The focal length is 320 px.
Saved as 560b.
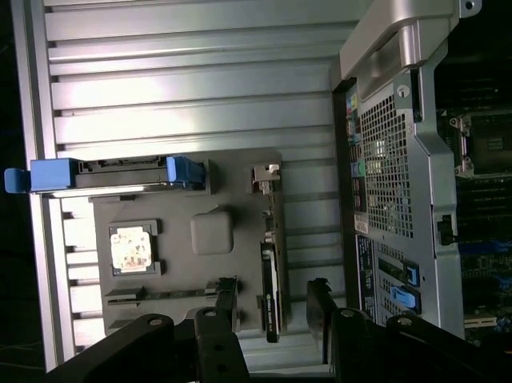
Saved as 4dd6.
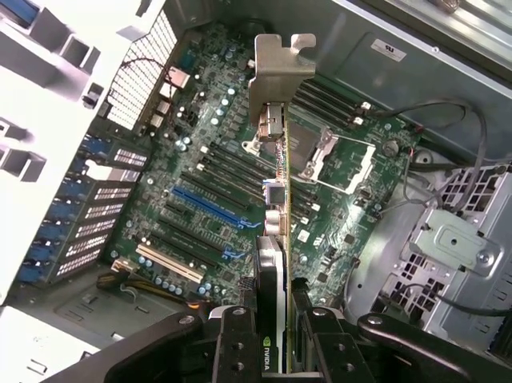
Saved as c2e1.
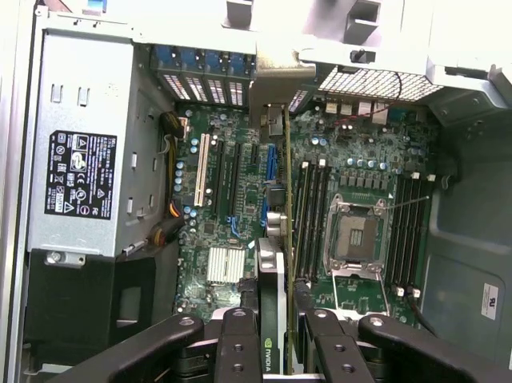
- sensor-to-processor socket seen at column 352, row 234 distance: 39.0cm
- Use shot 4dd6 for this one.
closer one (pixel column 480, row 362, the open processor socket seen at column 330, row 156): pixel column 480, row 362
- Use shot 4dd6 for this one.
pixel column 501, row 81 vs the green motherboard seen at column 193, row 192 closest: pixel column 501, row 81
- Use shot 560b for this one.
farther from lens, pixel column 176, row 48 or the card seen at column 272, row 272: pixel column 176, row 48
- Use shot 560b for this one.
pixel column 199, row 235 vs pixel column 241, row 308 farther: pixel column 241, row 308
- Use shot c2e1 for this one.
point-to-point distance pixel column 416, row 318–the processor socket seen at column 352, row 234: 13.6cm
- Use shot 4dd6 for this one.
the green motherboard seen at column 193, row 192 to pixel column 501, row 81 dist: 31.5cm
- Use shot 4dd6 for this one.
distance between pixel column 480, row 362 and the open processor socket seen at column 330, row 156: 31.6cm
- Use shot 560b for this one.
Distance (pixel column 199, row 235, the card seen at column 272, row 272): 9.7cm
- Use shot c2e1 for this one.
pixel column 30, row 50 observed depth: 23.2cm
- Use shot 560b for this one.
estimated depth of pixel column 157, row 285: 36.2cm
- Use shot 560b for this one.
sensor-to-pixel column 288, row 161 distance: 36.8cm
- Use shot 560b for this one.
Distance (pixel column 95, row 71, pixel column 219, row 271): 27.5cm
